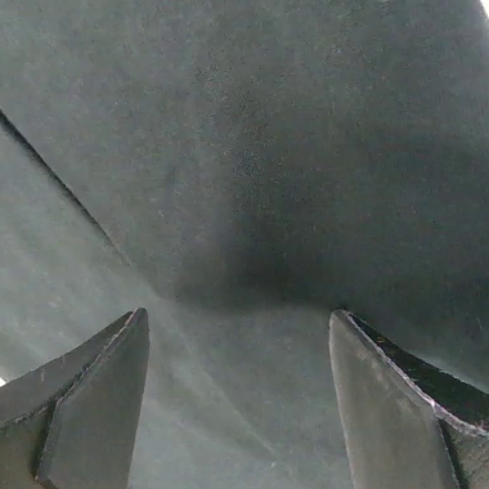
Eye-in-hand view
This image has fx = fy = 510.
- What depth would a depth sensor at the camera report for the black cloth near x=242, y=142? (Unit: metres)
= 0.122
